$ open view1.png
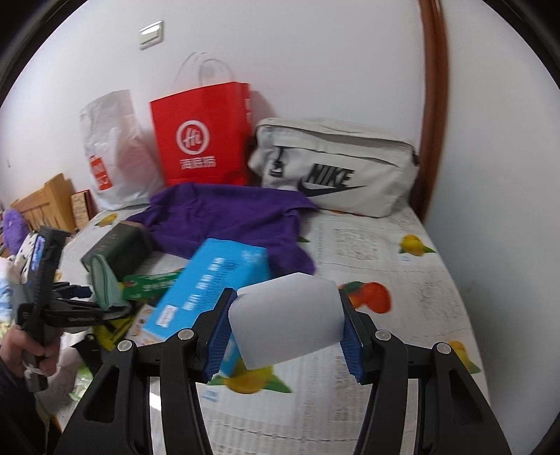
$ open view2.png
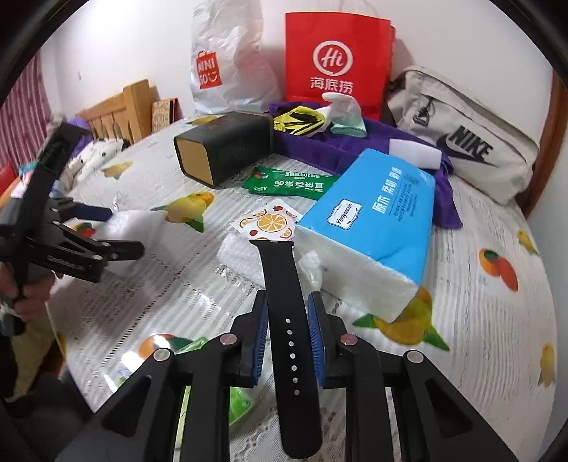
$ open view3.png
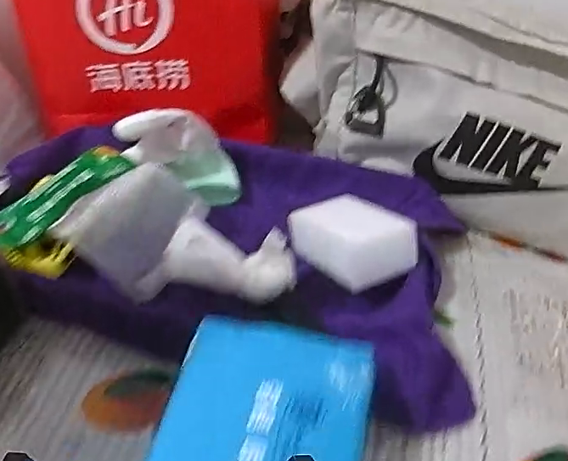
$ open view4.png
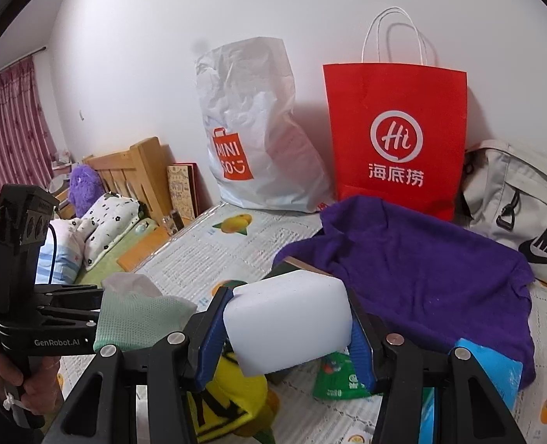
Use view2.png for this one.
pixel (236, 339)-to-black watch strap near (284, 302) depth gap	42 mm
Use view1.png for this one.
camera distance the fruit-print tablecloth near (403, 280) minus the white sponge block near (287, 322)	199 mm
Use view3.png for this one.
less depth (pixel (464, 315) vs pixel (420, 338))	pixel (420, 338)
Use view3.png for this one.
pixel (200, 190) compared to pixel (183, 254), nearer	pixel (183, 254)
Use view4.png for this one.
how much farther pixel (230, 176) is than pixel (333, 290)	361 mm
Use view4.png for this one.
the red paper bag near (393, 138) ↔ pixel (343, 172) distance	118 mm
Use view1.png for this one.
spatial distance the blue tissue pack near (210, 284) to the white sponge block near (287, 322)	151 mm
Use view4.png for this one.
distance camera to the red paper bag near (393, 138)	321 mm
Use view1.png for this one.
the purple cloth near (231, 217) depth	423 mm
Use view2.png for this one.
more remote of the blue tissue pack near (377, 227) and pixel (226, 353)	the blue tissue pack near (377, 227)
